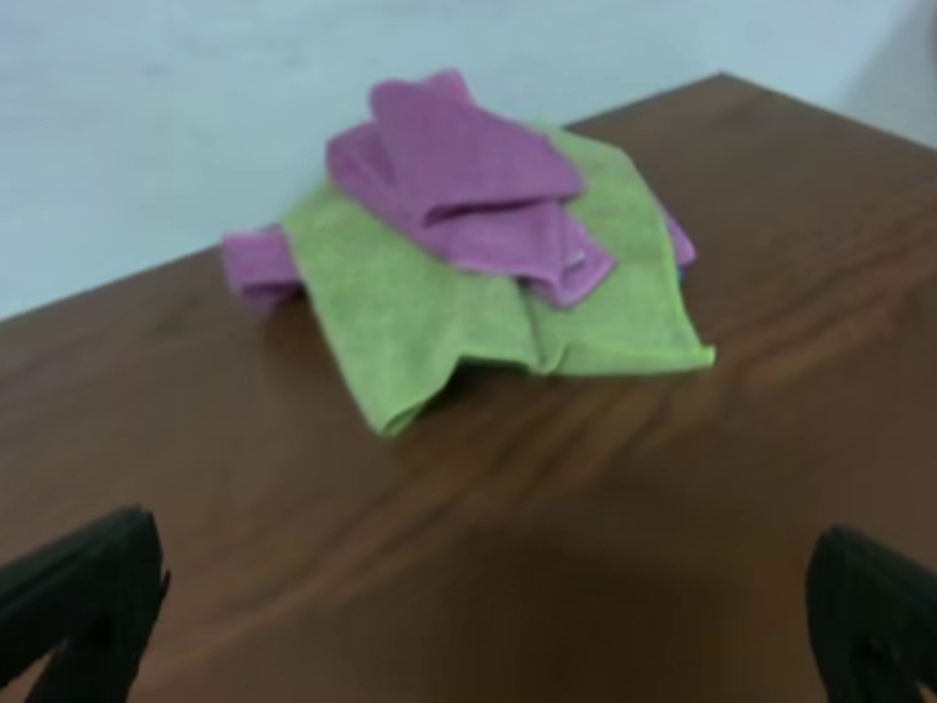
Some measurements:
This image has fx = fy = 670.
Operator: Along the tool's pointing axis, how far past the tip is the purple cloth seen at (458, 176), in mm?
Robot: 298 mm.
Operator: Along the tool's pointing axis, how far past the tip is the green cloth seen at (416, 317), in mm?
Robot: 258 mm.
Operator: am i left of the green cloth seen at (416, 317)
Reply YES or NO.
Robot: NO.
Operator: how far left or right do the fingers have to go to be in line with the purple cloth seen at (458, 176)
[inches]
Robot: Left by 0.6 in.
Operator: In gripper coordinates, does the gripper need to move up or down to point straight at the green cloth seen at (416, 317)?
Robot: Down.
